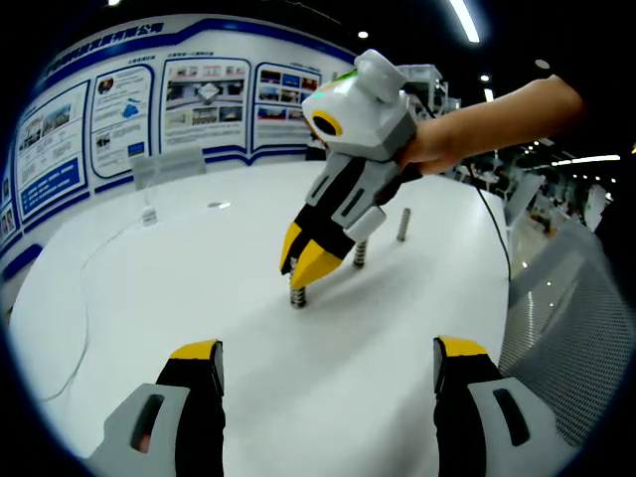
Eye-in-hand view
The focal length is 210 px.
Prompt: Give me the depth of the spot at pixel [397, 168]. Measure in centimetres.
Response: Maybe 14.2 centimetres.

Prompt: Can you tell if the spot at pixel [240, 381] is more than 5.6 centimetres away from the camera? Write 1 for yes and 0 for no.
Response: 1

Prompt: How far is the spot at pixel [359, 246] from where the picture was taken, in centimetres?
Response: It's roughly 26.5 centimetres from the lens.

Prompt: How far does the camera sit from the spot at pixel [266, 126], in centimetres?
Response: 207.2 centimetres from the camera.

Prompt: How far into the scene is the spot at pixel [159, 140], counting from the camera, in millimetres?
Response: Looks like 1337 millimetres.

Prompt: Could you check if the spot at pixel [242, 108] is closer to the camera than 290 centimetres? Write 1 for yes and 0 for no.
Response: 1

